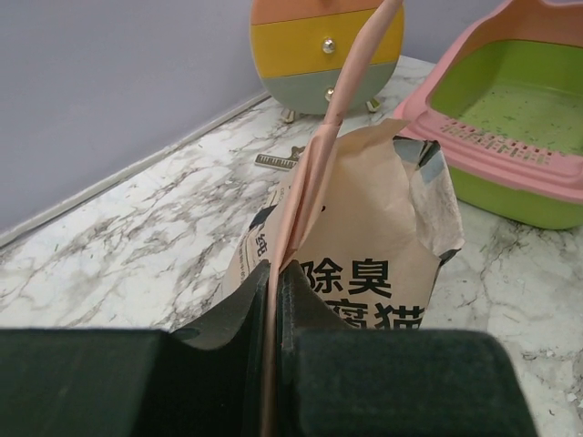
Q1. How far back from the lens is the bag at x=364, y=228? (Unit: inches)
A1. 6.8

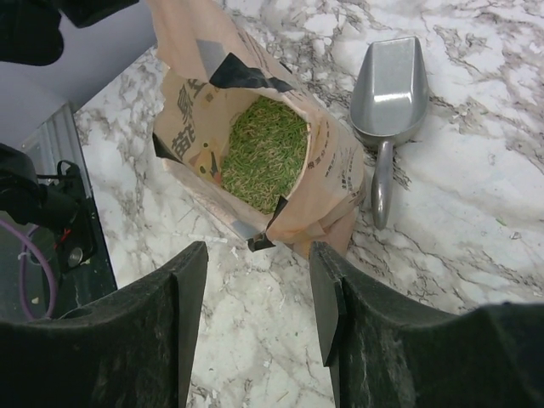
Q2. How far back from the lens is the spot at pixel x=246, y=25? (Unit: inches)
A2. 21.9

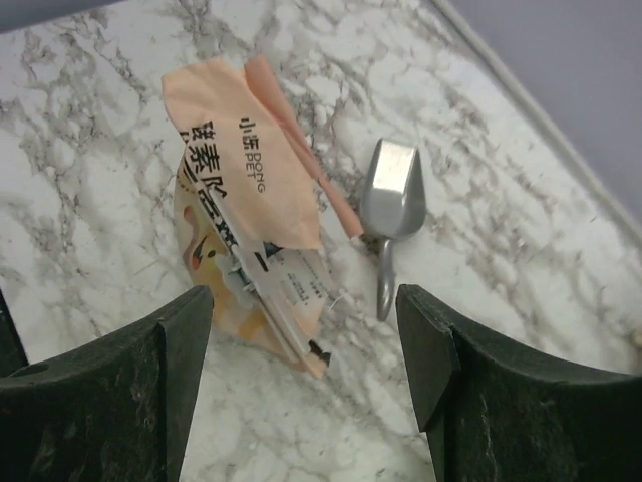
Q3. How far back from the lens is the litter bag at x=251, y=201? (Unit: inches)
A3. 12.7

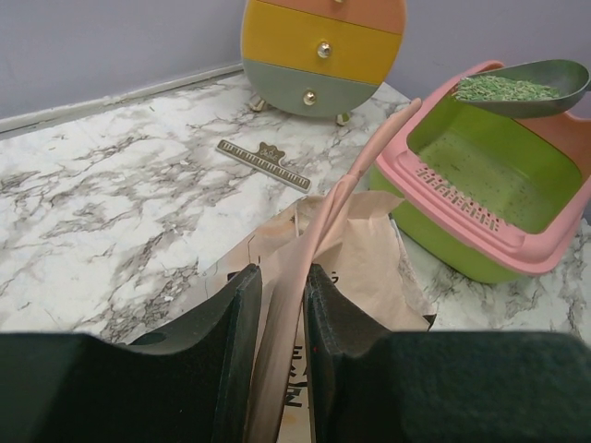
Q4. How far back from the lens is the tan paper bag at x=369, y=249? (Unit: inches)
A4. 7.3

